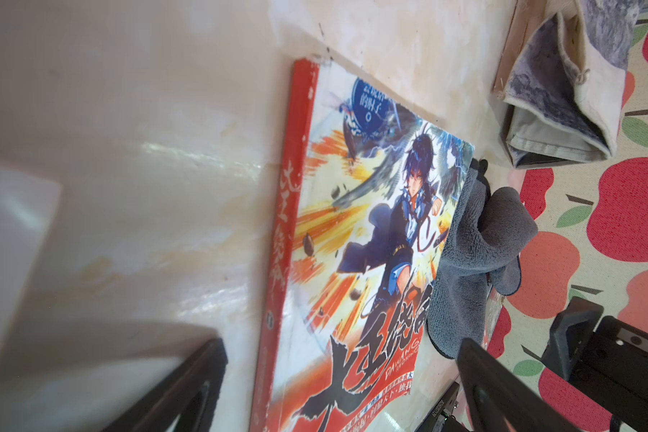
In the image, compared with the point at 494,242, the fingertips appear lower.
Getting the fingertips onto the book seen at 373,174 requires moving 0.6 in right, 2.0 in up and 1.9 in forward.
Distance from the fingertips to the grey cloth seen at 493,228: 8.3 in.
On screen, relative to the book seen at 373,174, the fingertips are lower.
